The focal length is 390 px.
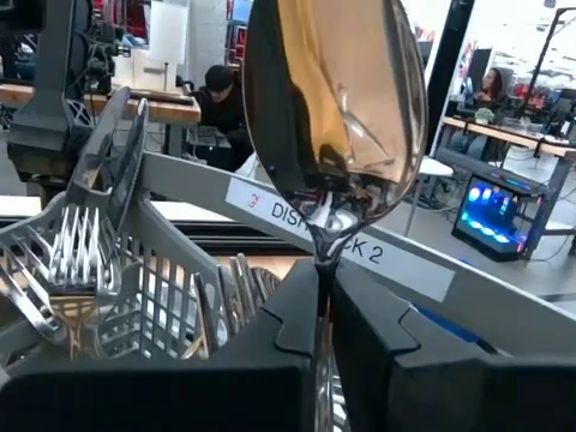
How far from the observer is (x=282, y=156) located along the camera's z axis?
0.09m

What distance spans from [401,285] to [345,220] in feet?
0.19

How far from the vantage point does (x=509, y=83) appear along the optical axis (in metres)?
3.59

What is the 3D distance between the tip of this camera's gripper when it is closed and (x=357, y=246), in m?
0.04

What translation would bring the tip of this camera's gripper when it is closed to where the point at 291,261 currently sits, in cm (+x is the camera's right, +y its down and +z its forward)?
(-0.5, 4.5, 43.6)

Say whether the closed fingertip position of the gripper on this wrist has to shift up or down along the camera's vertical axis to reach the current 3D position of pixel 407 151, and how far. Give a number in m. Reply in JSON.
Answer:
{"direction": "up", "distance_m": 0.033}

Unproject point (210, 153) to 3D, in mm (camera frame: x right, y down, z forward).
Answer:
(-447, -364, 2245)

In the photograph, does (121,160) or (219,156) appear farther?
(219,156)

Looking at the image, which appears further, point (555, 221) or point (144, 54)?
point (555, 221)

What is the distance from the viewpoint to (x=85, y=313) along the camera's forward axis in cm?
19.1

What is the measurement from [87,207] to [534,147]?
10.231 feet

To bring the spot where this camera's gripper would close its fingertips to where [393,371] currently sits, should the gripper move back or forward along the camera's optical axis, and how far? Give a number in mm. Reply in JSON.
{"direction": "back", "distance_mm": 51}

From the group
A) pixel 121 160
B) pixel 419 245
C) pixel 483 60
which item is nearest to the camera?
pixel 419 245

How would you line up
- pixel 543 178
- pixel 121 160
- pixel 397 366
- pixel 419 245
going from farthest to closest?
1. pixel 543 178
2. pixel 121 160
3. pixel 419 245
4. pixel 397 366

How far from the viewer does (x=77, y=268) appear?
0.19 meters

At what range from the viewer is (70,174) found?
43.0 cm

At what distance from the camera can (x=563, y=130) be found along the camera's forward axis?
3.06m

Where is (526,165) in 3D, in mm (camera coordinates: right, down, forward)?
(1983, -424, 3233)

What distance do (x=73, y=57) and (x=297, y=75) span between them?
44.3 cm

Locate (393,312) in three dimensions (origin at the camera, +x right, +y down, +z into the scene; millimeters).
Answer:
(19, 18, 72)

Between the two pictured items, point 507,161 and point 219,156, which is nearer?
point 219,156

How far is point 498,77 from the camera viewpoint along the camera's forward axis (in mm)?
3584

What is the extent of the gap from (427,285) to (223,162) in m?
2.27

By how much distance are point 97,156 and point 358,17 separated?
167mm

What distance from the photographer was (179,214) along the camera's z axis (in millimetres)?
609

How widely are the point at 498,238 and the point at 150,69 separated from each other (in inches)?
97.92

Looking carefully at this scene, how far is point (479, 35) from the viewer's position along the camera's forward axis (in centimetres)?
381.5
